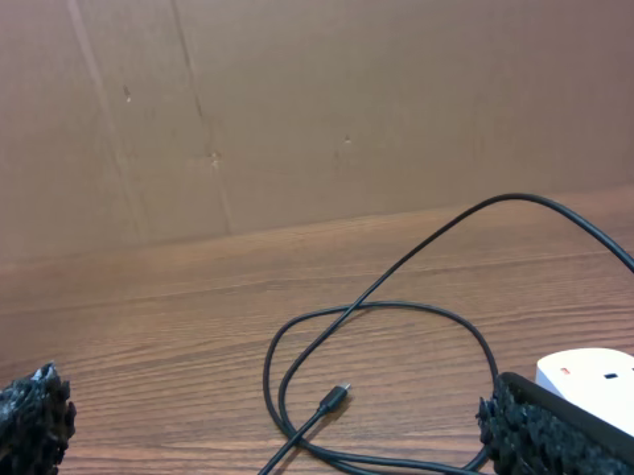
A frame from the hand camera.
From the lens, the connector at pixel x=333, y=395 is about 12.7 in away.
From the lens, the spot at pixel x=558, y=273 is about 17.3 in away.
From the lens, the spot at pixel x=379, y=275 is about 19.2 in away.
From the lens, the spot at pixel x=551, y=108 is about 22.3 in away.
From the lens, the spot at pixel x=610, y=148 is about 23.1 in away.
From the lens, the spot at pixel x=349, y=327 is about 16.2 in away.
